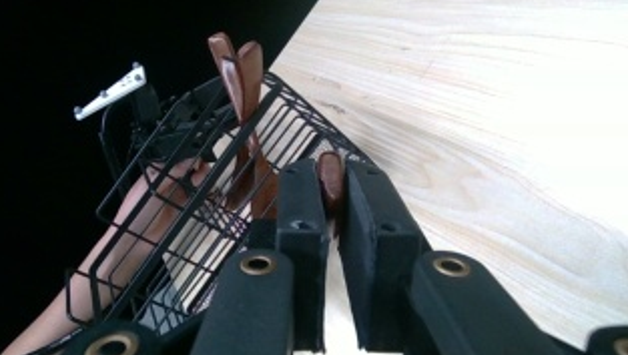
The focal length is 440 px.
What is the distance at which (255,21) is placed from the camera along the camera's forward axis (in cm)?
111.3

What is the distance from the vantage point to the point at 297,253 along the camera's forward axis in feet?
0.250

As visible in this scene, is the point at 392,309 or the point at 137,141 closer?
the point at 392,309

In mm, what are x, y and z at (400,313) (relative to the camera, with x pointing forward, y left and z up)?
(77, -15, -23)

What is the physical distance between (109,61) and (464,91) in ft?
2.981

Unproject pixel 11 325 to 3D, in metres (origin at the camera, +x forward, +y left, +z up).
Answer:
(1.106, 0.801, -0.393)

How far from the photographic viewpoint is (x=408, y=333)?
0.074 meters

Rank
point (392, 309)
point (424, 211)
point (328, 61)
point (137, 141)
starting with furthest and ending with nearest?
point (328, 61) > point (137, 141) > point (424, 211) > point (392, 309)

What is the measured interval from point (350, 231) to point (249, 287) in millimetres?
35

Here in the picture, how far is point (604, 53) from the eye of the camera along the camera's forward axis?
28.5cm

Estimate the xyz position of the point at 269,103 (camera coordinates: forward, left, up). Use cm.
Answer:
(27.7, 2.9, 4.8)

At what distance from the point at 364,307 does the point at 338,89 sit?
0.402m

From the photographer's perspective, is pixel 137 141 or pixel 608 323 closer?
pixel 608 323

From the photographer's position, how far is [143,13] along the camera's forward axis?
986mm

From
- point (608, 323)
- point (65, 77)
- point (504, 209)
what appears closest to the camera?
point (608, 323)

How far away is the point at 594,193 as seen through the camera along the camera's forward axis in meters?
0.249

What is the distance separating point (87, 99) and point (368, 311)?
110.1cm

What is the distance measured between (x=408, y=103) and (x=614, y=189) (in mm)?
175

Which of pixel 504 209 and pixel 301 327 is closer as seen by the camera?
pixel 301 327

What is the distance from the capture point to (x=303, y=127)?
0.440 m

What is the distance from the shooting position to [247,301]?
0.061m

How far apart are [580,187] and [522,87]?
3.54 inches

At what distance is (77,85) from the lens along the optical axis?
3.217ft
